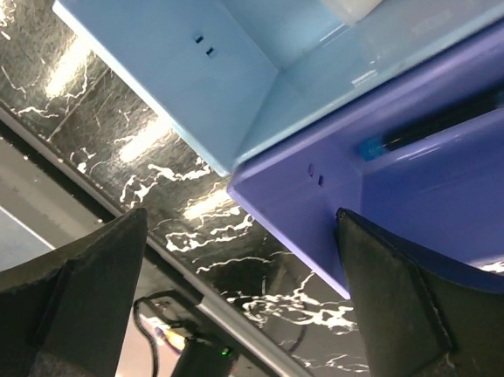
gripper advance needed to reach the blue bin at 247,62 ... 60mm
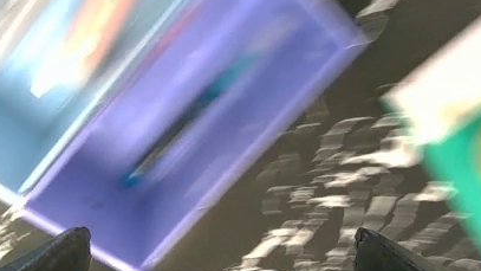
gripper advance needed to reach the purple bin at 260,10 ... 172mm
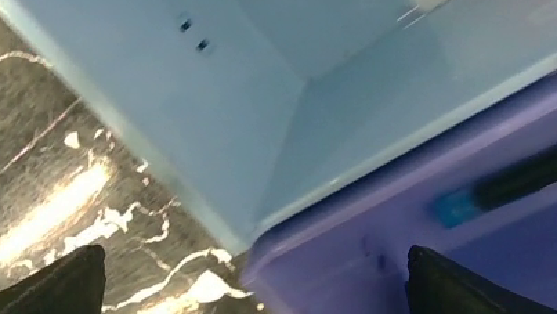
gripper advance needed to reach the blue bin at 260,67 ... 34mm
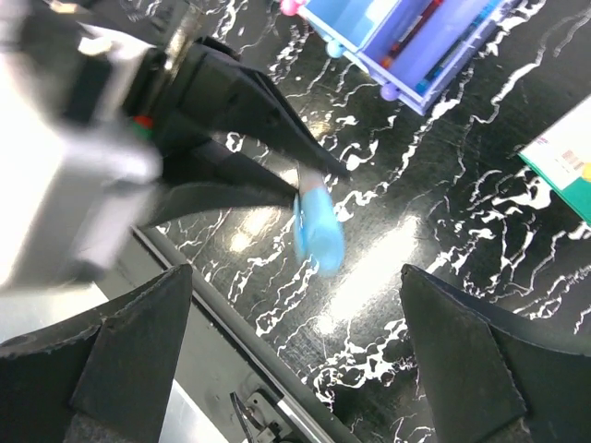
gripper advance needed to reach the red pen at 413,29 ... 308mm
